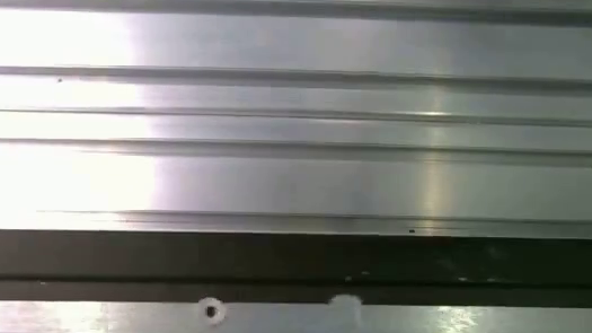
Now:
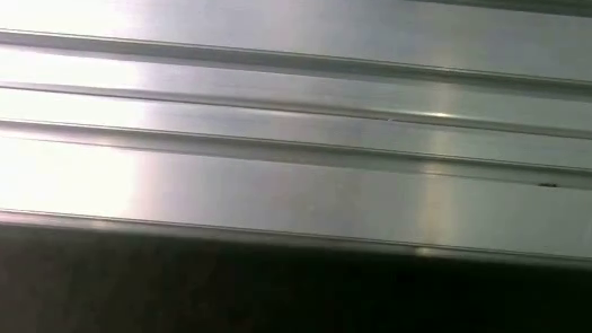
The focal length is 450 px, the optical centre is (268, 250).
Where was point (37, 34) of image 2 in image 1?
[198, 69]
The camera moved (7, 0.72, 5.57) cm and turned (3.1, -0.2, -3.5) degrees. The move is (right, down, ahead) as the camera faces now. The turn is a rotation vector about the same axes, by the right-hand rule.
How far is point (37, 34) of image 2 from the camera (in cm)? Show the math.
In image 1: (198, 69)
Lens distortion: small
With the camera's turn undone = (198, 69) rotated by (-3.1, 0.2, 3.5) degrees = (211, 93)
Disparity in x = 211 - 37 = 174 px
Pixels from centre = 211 - 268 = -57 px
Depth = (focal length * move right - pixels from centre * move ahead) / disparity = (450 * 7 - (-57) * 5.57) / 174 = (3150 - (-317.49)) / 174 = 3467.49 / 174 = 19.9 cm
